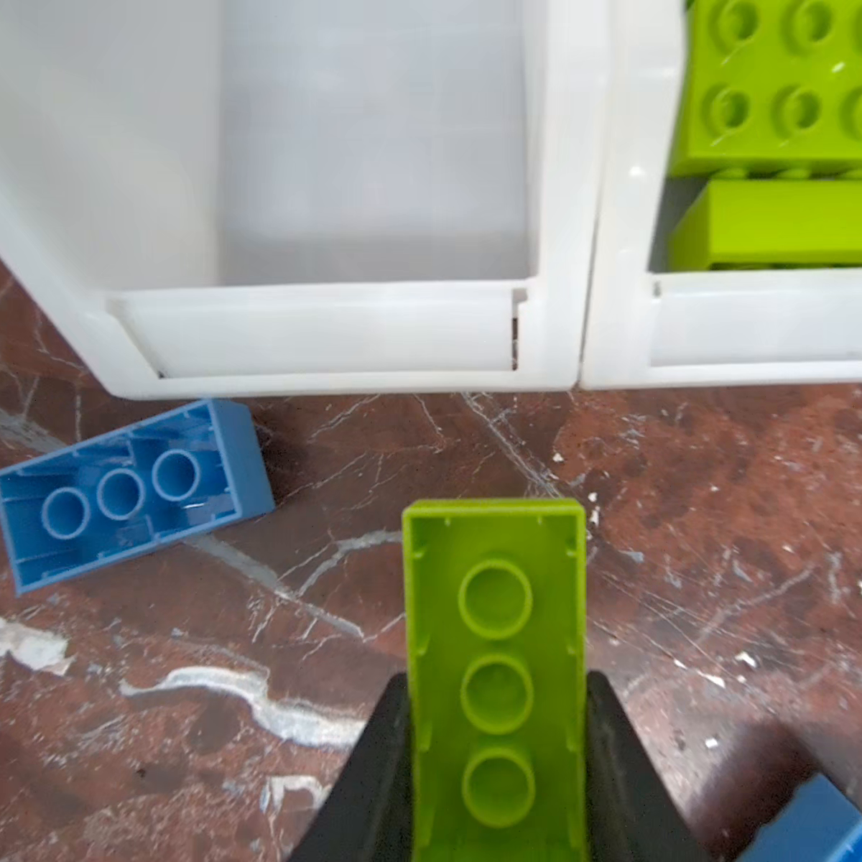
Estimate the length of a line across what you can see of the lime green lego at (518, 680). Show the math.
Physical span ≈ 3.1 cm
Edges: (410, 681), (583, 680)
Span in the image = √((583 − 410)² + (681 − 680)²) = 173 px
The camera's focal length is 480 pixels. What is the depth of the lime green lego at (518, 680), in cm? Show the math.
Depth = focal length × physical span / span in the image = 480 × 3.1 / 173 = 8.6 cm
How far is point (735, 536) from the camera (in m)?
0.148
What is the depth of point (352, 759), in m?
0.071
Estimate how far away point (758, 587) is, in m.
0.147
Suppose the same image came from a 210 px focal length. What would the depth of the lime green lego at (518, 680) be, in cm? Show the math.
Depth = focal length × physical span / span in the image = 210 × 3.1 / 173 = 3.8 cm
